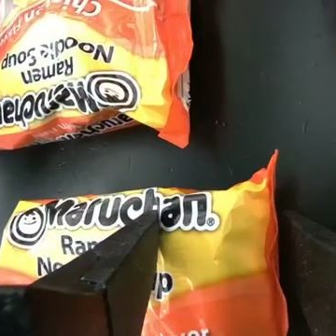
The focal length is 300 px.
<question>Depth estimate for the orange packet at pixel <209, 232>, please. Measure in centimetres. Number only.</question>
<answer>10</answer>
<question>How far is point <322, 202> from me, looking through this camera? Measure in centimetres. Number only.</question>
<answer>11</answer>
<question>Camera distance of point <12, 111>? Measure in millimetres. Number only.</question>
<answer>161</answer>
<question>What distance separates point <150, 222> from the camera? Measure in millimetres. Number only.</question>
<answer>94</answer>
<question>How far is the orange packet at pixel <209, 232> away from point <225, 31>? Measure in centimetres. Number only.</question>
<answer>10</answer>
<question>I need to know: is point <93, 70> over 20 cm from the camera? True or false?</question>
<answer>False</answer>
